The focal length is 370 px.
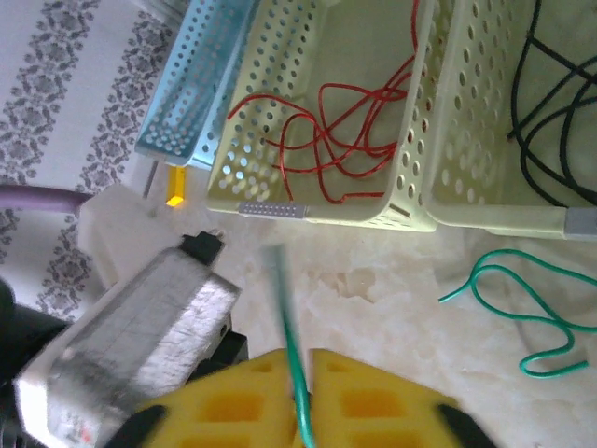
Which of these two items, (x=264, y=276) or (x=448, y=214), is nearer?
(x=448, y=214)

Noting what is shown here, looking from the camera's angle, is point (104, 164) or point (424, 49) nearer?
point (424, 49)

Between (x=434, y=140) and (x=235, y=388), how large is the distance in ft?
0.554

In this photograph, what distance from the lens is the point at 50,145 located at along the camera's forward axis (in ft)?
2.069

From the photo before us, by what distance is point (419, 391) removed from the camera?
0.068m

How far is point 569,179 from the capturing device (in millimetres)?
210

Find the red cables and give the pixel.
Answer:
(340,140)

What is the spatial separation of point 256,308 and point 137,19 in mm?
639

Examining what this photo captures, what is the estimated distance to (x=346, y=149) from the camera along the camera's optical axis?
35.1 cm

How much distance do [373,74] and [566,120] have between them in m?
0.181

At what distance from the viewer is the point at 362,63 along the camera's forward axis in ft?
1.205

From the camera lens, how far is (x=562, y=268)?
0.685 feet

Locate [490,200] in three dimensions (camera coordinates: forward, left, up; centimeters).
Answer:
(23.5, -12.3, 1.8)

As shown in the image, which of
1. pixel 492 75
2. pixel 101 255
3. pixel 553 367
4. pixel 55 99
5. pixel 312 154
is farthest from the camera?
pixel 55 99

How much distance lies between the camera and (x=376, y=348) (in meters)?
0.277

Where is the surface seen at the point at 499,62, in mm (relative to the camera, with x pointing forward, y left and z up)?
(239, -132, 109)

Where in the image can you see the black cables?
(520, 122)

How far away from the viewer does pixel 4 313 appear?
143mm

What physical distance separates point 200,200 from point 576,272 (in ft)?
1.483
